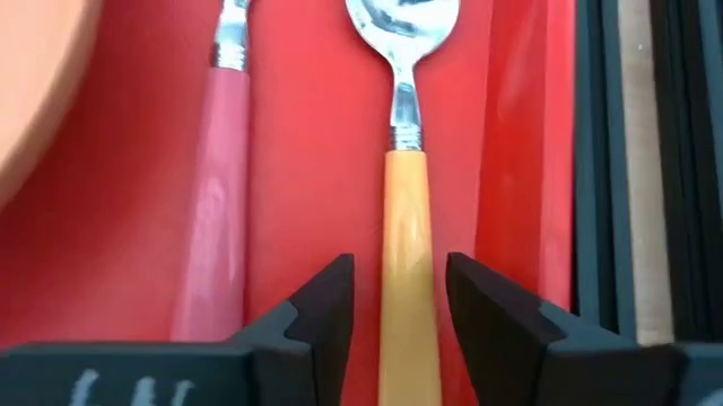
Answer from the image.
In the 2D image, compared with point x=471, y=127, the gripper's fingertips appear lower.
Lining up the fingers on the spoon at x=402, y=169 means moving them 0.00 metres right and 0.03 metres up.
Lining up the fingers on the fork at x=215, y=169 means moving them 0.05 metres left and 0.03 metres up.
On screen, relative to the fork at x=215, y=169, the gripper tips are lower.
